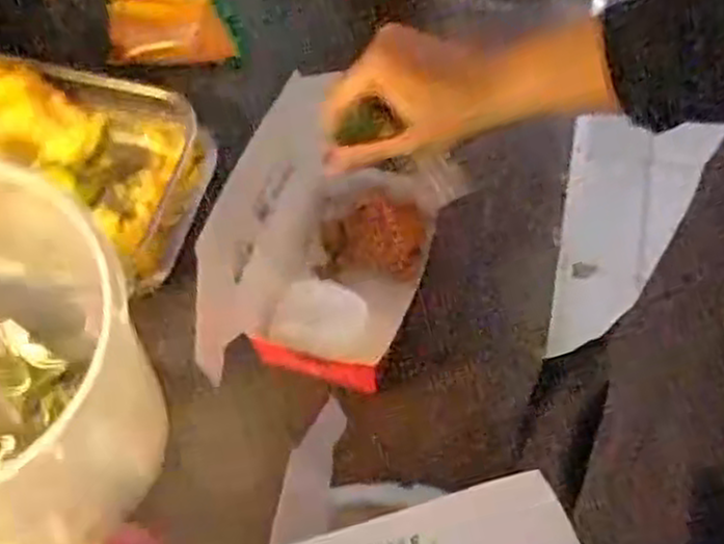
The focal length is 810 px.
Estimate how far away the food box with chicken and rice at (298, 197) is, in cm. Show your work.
Edge pixels: (335, 77), (197, 366)
Physical span ≈ 26.0 cm
Apparent span = √((335 − 197)² + (366 − 77)²) = 320 px
Depth = focal length × physical span ÷ apparent span = 810 × 26.0 ÷ 320 = 65.8 cm
